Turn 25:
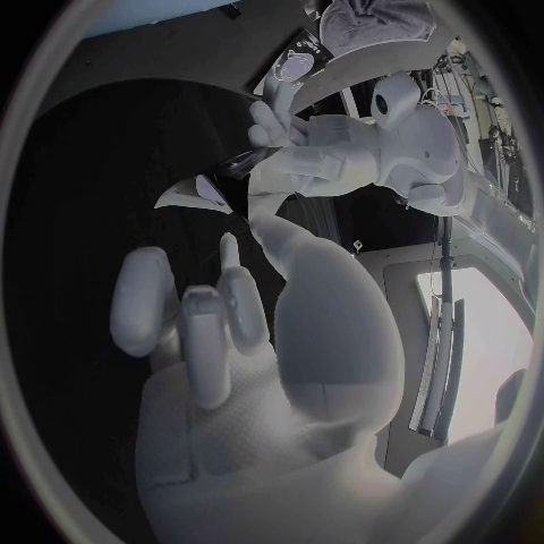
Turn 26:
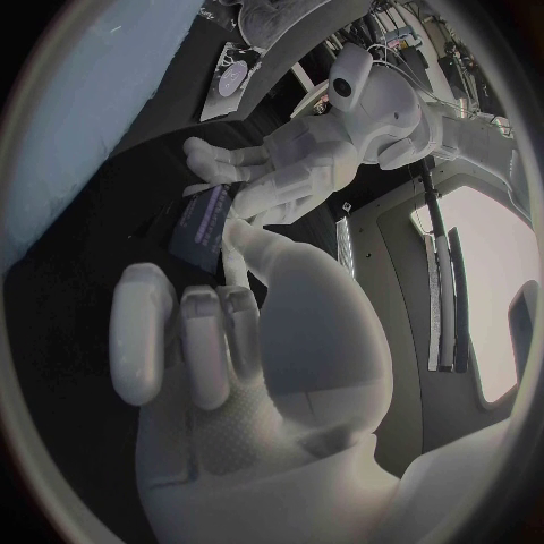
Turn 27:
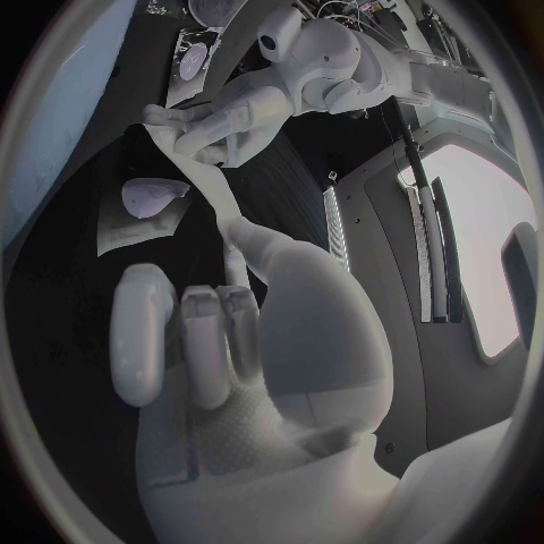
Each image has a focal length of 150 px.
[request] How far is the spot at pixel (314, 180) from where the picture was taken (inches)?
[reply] Looks like 103.1 in.
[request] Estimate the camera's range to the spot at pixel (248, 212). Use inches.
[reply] I'd say 37.4 in.
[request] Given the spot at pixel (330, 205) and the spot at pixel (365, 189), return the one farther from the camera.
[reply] The spot at pixel (330, 205) is the farther one.
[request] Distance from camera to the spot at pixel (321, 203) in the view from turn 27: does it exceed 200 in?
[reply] No
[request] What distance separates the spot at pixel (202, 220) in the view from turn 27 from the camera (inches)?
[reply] Maybe 26.6 in.
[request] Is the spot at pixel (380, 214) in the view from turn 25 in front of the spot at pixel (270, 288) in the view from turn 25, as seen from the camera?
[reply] No
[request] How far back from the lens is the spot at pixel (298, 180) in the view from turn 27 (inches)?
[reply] It's 75.2 in away.
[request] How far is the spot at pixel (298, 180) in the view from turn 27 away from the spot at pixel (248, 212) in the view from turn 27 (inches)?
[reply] Approximately 51.0 in.
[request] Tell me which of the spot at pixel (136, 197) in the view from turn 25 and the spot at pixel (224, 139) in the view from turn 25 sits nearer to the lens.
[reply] Looks like the spot at pixel (136, 197) in the view from turn 25.
